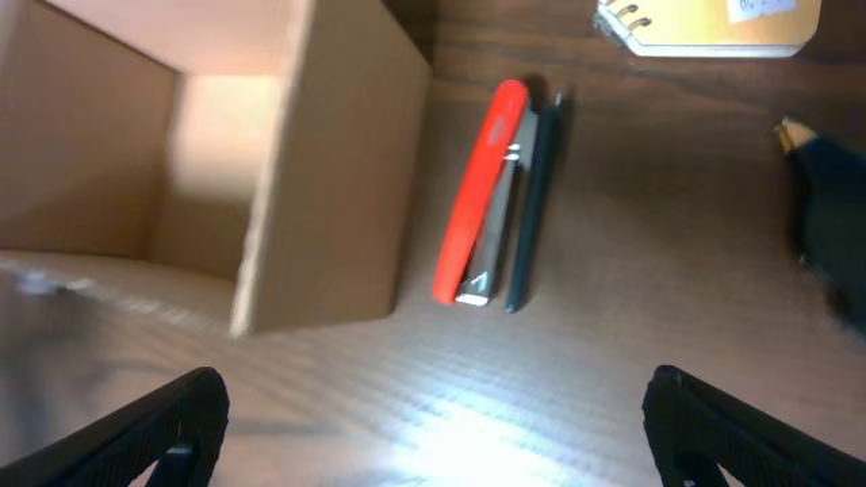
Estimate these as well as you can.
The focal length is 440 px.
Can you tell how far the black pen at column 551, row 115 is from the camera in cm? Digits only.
19.5
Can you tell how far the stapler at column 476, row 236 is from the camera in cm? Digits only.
19.5
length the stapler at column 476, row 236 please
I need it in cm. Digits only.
10.0
